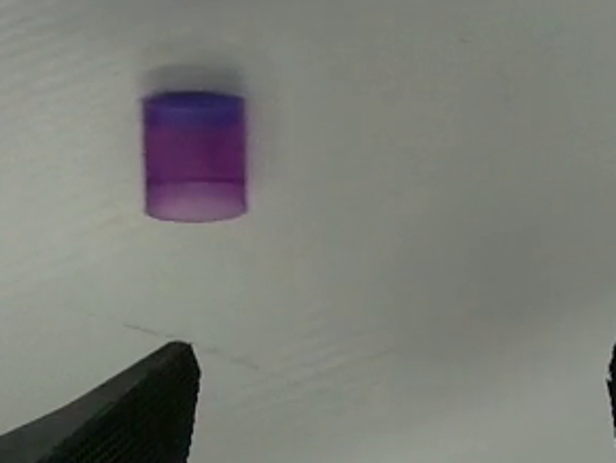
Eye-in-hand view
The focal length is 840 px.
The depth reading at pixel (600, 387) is 0.292 meters.
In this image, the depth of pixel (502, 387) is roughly 0.284 meters.
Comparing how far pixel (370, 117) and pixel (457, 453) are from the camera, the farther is pixel (457, 453).
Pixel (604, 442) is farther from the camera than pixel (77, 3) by 0.099 meters.
